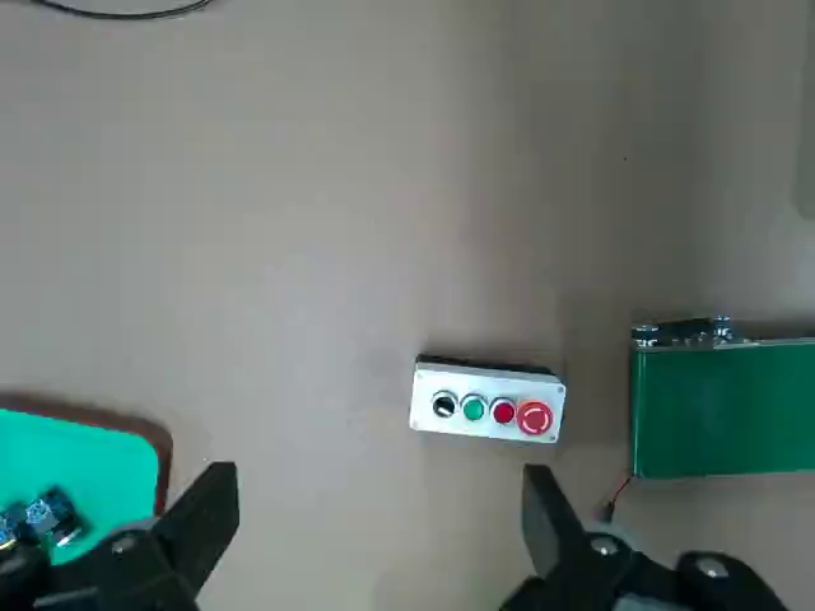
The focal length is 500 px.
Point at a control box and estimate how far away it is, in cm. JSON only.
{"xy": [513, 404], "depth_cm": 54.6}
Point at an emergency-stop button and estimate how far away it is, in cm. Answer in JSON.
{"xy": [536, 416], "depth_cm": 53.6}
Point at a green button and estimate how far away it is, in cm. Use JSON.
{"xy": [474, 406], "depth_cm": 54.6}
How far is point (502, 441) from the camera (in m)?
0.633
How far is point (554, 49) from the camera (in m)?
0.552
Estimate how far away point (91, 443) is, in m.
0.630
